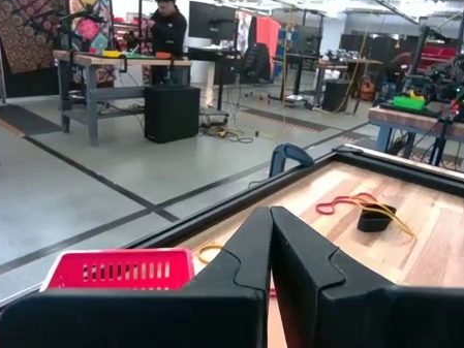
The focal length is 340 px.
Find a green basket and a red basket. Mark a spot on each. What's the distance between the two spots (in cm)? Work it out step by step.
Green basket: at (403, 101), depth ≈ 173.4 cm
Red basket: at (155, 269), depth ≈ 29.7 cm
Offset in the image plane ≈ 101.1 cm
Depth offset = 173.4 - 29.7 = 143.7 cm
Total distance = √(offset in the image plane² + depth offset²) = √(101.1² + 143.7²) = 175.7 cm
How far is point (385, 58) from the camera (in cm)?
486.9
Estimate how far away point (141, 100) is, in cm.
437.6
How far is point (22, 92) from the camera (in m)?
4.443
